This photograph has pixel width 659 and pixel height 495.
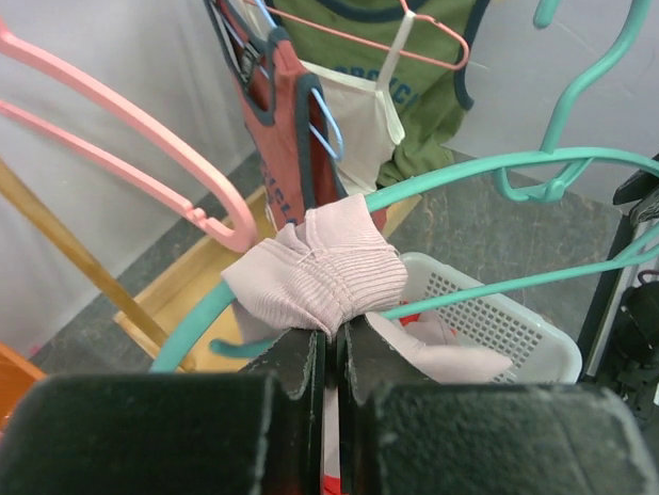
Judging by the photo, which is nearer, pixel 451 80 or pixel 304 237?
pixel 304 237

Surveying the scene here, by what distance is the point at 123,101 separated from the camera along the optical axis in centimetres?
26.0

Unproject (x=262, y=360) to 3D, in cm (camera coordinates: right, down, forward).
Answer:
(-1.4, 2.3, 8.7)

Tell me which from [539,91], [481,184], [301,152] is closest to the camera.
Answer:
[301,152]

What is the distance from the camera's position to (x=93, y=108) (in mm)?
606

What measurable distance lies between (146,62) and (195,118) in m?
0.137

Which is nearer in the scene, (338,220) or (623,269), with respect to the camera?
(338,220)

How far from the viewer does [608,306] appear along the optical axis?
0.630 metres

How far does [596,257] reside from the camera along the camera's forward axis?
68.6 cm

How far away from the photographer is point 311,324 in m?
0.107

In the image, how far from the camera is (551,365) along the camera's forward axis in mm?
515

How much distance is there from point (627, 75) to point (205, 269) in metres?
0.746

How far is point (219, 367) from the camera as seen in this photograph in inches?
24.71

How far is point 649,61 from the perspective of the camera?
1.958ft

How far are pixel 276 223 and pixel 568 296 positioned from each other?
1.549 ft

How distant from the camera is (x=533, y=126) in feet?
2.508

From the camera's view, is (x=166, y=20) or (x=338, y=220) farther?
(x=166, y=20)

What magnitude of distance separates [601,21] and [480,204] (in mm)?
329

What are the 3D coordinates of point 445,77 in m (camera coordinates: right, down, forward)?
(0.161, -0.236, 0.573)

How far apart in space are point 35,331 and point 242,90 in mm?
520

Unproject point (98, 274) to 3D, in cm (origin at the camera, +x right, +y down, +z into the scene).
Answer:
(-22.8, 2.7, 41.4)

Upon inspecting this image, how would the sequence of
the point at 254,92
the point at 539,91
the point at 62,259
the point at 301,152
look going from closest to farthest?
the point at 301,152
the point at 254,92
the point at 62,259
the point at 539,91

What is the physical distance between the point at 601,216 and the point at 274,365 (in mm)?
827
